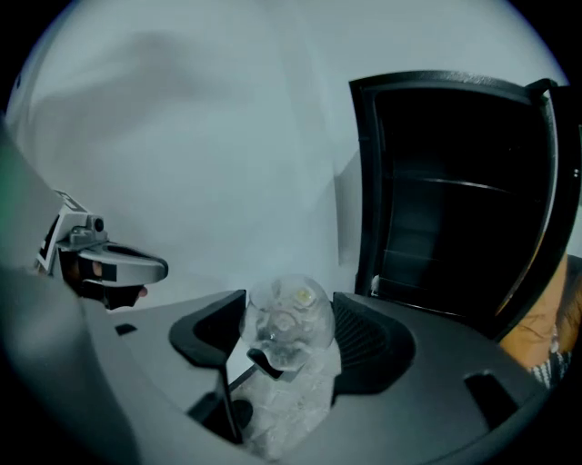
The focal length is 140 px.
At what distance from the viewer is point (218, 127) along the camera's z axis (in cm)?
32.3

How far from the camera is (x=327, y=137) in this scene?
482mm

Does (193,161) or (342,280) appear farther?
(342,280)

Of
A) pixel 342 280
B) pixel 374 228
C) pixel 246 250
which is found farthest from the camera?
pixel 342 280

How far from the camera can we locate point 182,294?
309 millimetres

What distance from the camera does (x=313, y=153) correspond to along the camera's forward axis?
1.784 ft

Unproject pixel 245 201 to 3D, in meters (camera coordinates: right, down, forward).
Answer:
(-0.148, -0.089, 0.436)

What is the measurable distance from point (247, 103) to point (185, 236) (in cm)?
47.5

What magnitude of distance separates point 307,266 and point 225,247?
50.2 centimetres

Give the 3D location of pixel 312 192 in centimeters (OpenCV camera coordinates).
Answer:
(10.1, -16.8, 62.3)

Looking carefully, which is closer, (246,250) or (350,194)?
(246,250)

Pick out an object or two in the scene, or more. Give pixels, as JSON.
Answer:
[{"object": "crinkled bottle", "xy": [286, 350]}]

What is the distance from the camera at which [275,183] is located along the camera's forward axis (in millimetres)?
521

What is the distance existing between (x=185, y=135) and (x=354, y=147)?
577 mm

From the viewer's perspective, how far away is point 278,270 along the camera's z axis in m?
0.593

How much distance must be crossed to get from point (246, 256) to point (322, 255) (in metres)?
0.430

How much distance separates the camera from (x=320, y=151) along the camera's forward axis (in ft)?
1.714

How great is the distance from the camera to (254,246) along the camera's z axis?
483mm
